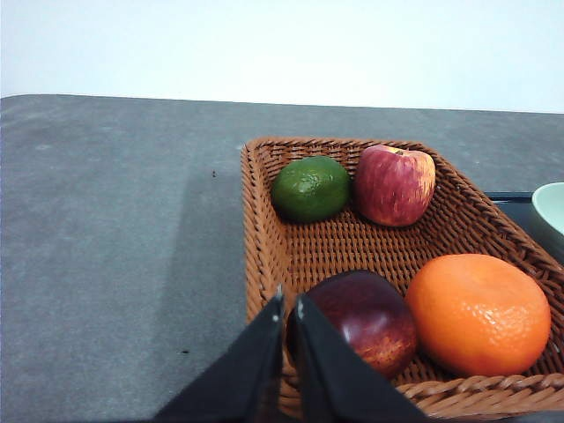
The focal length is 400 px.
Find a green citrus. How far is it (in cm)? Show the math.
Position in the image: (310, 189)
Edge pixels: (272, 198), (349, 179)
Size in pixels = √((349 − 272)² + (198 − 179)²) = 79 px
Physical size ≈ 7.2 cm
Distance = focal length × physical size ÷ size in pixels = 400 × 7.2 ÷ 79 = 36.5 cm
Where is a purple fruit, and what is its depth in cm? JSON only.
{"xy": [363, 321], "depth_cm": 19.8}
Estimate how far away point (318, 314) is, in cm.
11.1
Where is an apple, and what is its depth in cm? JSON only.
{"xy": [395, 185], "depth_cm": 33.6}
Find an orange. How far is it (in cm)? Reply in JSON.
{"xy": [478, 314], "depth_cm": 21.0}
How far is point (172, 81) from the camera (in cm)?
68.3
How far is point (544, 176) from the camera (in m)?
0.533
